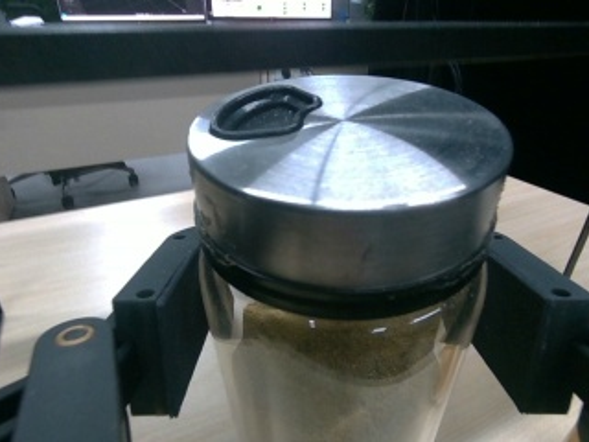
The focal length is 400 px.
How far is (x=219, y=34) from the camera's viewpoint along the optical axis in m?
0.137

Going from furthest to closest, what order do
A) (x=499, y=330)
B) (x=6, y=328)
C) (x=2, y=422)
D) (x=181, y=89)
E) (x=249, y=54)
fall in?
1. (x=181, y=89)
2. (x=6, y=328)
3. (x=249, y=54)
4. (x=499, y=330)
5. (x=2, y=422)

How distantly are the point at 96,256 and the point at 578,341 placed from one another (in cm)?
41.3

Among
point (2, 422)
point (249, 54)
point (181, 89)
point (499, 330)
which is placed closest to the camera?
point (2, 422)

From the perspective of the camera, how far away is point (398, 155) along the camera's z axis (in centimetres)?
6.7

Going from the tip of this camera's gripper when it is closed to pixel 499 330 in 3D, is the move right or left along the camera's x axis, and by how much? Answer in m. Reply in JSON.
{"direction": "right", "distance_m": 0.030}

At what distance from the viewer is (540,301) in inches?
2.70

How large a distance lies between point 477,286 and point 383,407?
2.9 cm

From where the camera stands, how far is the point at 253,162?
67 mm

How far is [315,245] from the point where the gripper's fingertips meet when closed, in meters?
0.054

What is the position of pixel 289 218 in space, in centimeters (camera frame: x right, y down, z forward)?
(-0.1, 0.0, 5.8)

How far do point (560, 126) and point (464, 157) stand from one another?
1.251 metres

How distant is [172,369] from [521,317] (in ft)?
0.217

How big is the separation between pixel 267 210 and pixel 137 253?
37.9cm

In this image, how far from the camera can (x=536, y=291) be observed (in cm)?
7.0

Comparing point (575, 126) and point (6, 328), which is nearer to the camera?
point (6, 328)

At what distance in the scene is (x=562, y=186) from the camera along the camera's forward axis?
3.561ft

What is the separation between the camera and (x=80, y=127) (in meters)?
1.448

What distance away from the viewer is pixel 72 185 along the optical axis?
234.1cm

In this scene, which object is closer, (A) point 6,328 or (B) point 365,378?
(B) point 365,378

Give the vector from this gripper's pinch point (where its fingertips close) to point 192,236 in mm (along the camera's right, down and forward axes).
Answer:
(-36, -3, -19)

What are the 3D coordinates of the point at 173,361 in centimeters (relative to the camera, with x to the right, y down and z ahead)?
(-2.3, 2.6, 7.5)

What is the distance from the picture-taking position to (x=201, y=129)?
0.079m

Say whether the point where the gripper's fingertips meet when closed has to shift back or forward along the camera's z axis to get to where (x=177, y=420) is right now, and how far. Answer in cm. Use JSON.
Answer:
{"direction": "forward", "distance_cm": 12.3}

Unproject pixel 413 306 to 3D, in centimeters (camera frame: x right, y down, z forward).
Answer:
(2.0, 1.4, 6.6)

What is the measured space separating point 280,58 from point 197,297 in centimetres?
10.0

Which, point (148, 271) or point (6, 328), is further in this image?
point (6, 328)
